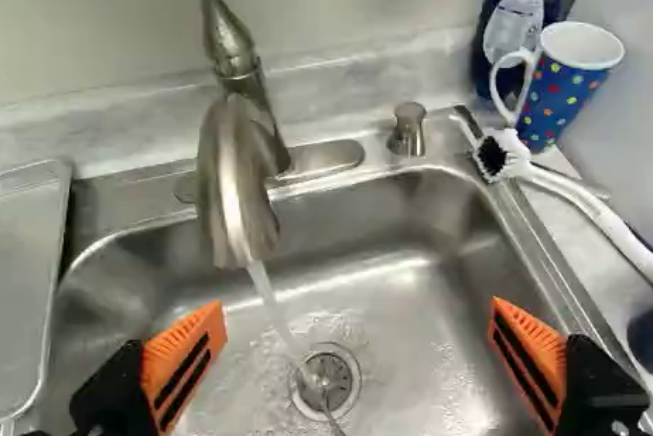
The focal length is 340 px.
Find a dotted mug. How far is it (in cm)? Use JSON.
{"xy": [577, 55], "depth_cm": 37.1}
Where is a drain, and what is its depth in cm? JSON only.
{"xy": [332, 364], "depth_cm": 53.9}
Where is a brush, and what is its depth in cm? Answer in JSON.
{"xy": [502, 157], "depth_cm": 41.3}
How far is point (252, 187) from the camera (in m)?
0.21
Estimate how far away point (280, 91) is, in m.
0.46
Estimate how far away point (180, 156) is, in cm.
47.6
